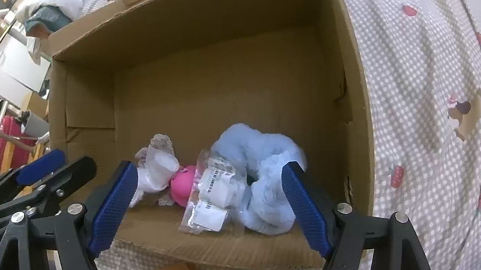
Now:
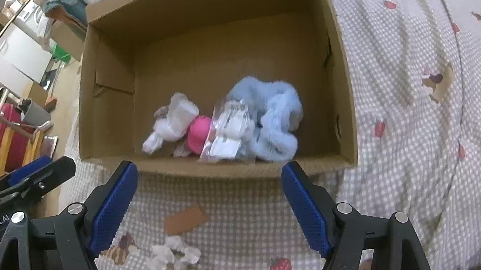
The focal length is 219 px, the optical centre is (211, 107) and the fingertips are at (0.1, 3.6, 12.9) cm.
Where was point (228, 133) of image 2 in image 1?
[212, 200]
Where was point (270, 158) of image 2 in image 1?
[262, 230]
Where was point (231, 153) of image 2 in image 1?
[215, 225]
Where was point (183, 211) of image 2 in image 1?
[172, 264]
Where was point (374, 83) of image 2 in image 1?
[393, 116]
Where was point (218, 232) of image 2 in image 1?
out of view
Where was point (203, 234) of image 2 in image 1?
out of view
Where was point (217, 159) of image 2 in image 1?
[200, 230]
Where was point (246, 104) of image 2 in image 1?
[232, 166]
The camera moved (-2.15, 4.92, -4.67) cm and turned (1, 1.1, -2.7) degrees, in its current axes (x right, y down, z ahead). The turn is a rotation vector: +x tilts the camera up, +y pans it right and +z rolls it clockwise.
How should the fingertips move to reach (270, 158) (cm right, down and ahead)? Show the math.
Same point in image 1: (262, 230)
Lens distortion: too large to triangulate
Depth ≈ 18.4 cm
Right of the camera ≈ 5.3 cm
Down from the camera ≈ 4.5 cm
Offset = (right, down, depth) - fingertips = (5.3, 4.5, 18.4) - (0.1, 3.6, 12.9) = (5.2, 0.9, 5.5) cm
Would closing now pinch that exact spot? no
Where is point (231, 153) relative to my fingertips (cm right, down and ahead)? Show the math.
Same point in image 1: (215, 225)
Lens distortion: too large to triangulate
Depth ≈ 19.2 cm
Right of the camera ≈ 1.8 cm
Down from the camera ≈ 4.2 cm
Offset = (right, down, depth) - fingertips = (1.8, 4.2, 19.2) - (0.1, 3.6, 12.9) = (1.7, 0.6, 6.3) cm
Would closing now pinch that exact spot? no
